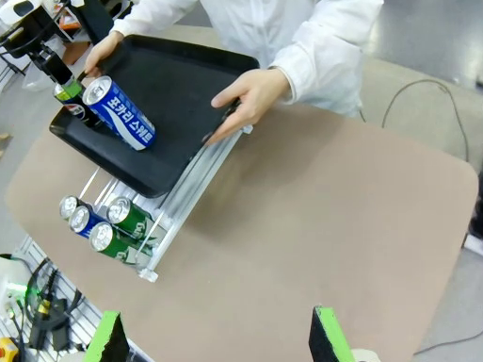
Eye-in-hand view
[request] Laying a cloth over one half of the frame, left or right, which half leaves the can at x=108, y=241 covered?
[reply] left
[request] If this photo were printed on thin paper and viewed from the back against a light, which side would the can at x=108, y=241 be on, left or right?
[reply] right
